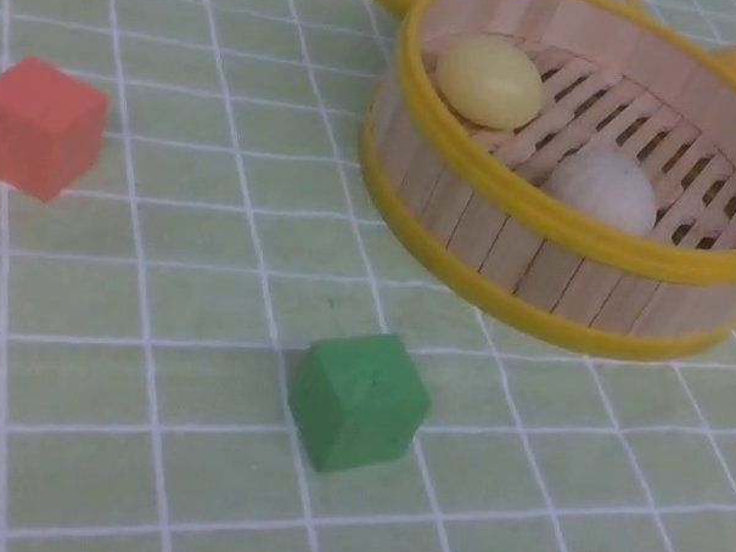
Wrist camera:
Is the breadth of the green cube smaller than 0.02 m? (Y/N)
N
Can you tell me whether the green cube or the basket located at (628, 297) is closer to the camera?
The green cube
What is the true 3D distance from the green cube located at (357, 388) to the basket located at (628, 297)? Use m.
0.14 m
